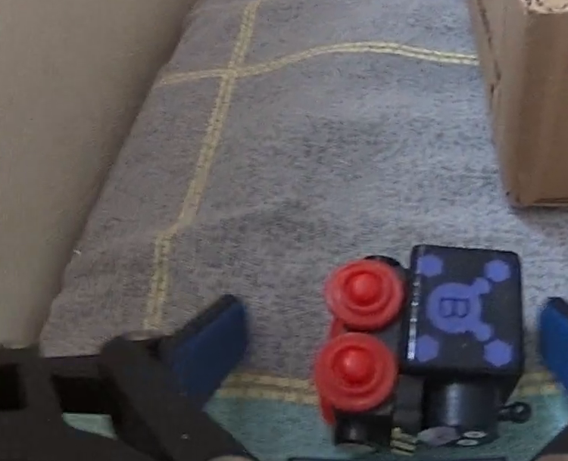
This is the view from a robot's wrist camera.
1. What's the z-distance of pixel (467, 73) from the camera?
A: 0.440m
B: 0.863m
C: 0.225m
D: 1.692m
C
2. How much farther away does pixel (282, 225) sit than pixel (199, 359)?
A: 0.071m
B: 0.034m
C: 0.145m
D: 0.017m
A
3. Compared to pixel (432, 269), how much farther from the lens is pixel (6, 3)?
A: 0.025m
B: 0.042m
B
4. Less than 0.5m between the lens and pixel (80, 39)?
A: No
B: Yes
B
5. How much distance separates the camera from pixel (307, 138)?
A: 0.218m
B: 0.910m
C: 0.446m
A
